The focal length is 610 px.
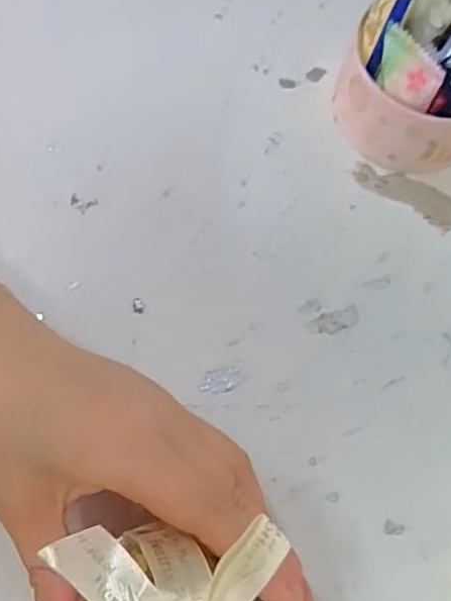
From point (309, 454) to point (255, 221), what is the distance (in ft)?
0.410

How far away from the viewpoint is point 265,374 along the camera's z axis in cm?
29.3

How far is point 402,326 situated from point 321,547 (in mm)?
117

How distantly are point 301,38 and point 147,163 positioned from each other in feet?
0.402

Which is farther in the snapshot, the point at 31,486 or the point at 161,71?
the point at 161,71

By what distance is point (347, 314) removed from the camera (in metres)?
0.311

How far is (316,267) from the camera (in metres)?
0.321

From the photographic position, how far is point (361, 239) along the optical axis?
33.2cm

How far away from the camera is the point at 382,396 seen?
0.966 ft

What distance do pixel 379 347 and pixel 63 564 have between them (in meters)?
0.190

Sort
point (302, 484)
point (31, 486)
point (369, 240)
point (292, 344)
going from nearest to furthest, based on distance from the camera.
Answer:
point (31, 486) → point (302, 484) → point (292, 344) → point (369, 240)

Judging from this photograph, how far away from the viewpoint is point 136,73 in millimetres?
364

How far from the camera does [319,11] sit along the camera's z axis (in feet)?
1.275

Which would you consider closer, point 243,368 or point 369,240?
point 243,368

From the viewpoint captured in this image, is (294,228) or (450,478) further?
(294,228)

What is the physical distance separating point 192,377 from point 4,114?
18.1 cm

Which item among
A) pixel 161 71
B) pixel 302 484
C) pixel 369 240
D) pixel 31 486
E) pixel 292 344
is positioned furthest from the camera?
pixel 161 71

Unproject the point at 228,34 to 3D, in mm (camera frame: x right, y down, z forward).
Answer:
(1, -152, 377)

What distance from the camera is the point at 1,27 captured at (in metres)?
0.370

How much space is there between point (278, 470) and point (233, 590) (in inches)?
4.20

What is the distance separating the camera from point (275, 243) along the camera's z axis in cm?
32.4

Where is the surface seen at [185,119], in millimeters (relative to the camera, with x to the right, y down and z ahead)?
(-23, -98, 350)

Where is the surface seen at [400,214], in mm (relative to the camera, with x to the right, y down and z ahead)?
(93, -44, 339)
